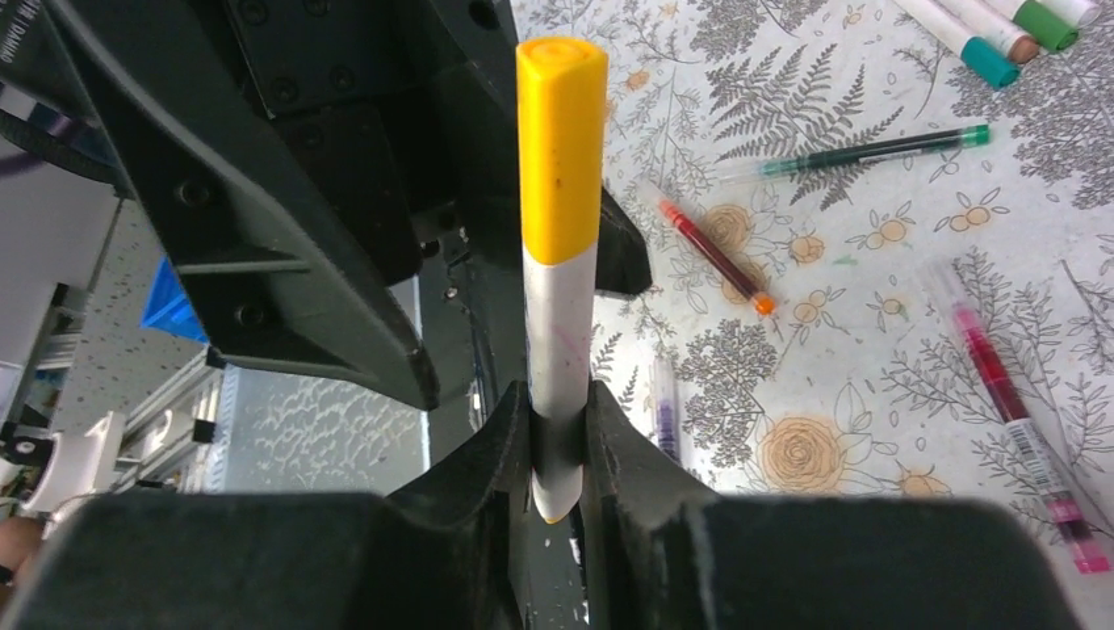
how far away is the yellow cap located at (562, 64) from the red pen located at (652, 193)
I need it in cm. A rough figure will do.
That's roughly 35 centimetres.
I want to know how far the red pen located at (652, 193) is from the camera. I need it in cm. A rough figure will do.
It's 41 centimetres away.
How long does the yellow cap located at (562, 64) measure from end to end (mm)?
Roughly 33 millimetres at its longest.
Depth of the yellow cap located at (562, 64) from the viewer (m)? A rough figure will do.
The yellow cap located at (562, 64) sits about 0.07 metres away.
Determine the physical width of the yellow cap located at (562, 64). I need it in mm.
12 millimetres or so.
